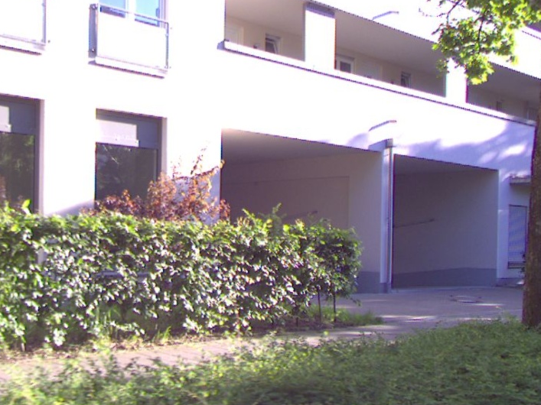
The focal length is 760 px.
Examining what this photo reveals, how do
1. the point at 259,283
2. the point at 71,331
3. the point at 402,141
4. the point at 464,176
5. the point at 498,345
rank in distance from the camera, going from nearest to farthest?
the point at 498,345
the point at 71,331
the point at 259,283
the point at 402,141
the point at 464,176

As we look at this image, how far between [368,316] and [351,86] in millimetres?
7974

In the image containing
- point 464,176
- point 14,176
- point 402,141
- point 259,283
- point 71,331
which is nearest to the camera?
point 71,331

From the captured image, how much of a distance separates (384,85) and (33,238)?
14166 millimetres

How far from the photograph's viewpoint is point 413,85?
26.1m

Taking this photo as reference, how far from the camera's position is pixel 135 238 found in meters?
9.26

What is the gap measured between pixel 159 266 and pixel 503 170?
18256 millimetres

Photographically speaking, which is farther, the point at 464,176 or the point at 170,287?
the point at 464,176

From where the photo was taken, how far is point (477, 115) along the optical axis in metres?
24.3

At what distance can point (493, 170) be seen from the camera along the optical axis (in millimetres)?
25683

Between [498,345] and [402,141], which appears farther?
[402,141]

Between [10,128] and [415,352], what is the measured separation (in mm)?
8491

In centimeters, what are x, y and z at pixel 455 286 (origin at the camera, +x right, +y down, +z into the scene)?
(519, 236, 2289)

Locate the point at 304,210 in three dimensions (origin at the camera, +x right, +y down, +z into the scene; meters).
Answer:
(0.90, 0.24, 22.43)

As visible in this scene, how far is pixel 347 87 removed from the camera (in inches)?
764

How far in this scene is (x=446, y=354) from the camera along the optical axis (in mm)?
6666

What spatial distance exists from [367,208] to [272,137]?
380 cm

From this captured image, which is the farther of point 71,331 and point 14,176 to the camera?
point 14,176

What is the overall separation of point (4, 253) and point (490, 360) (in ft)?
16.2

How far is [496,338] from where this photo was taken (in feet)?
24.4

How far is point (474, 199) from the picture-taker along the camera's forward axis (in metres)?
26.1

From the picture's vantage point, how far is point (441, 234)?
26777 mm

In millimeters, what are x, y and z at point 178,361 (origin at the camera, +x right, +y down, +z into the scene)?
(-1006, 1677, 8179)
